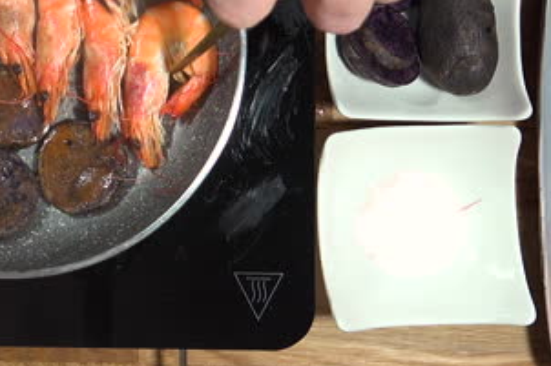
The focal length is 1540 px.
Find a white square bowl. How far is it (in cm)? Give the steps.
Position in the image: (422, 226)
Endpoints: (325, 142), (531, 323)
Size in the image = sqrt((531 - 325)^2 + (323 - 142)^2) = 274 px
True size ≈ 13.8 cm
Distance = focal length * true size / size in the image = 1540 * 13.8 / 274 = 77.6 cm
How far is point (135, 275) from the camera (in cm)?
73.7
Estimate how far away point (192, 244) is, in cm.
73.9
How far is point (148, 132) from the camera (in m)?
0.74
